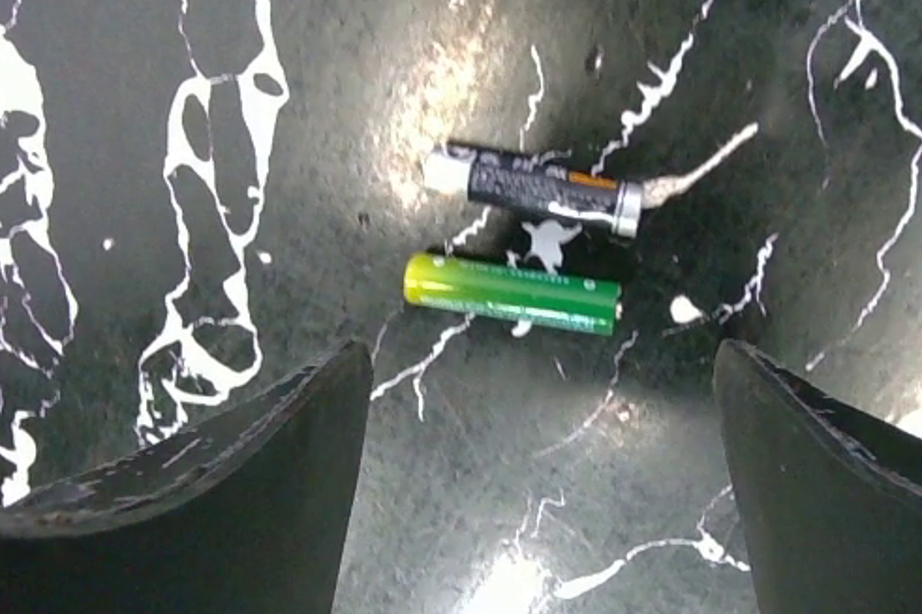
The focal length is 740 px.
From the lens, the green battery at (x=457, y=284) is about 14.8 cm away.
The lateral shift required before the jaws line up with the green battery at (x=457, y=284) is 1.8 cm to the left.
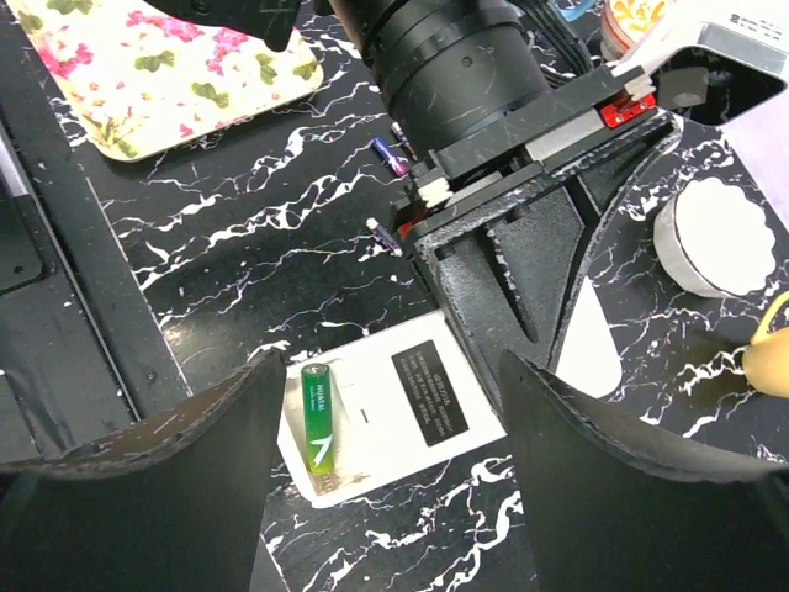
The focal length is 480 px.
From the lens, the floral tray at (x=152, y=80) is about 42.8 cm away.
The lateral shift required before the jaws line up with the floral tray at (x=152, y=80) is 21.8 cm to the left.
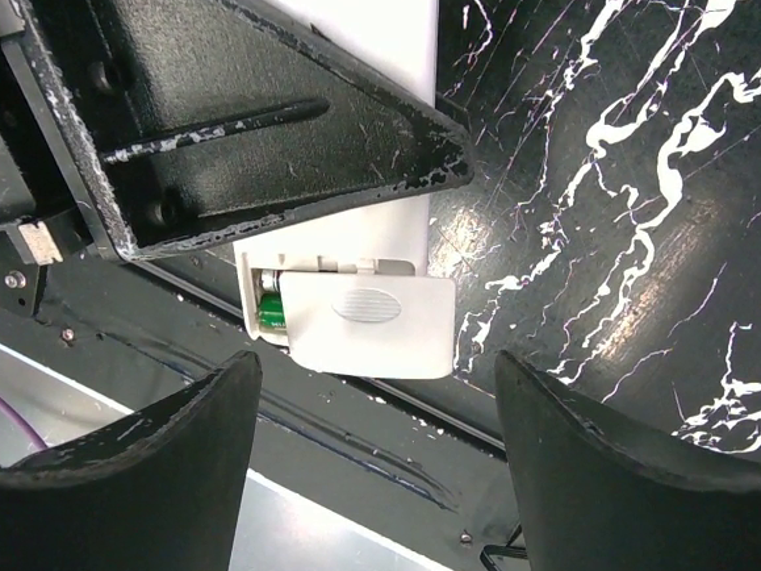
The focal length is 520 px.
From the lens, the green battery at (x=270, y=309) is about 15.1 cm away.
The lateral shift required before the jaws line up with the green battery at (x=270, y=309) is 3.2 cm to the left.
